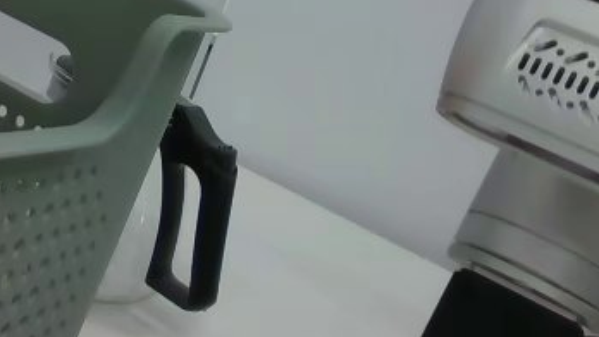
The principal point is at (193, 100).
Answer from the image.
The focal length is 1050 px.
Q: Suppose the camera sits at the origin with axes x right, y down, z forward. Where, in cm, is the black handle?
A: (-0.1, 2.1, 55.0)
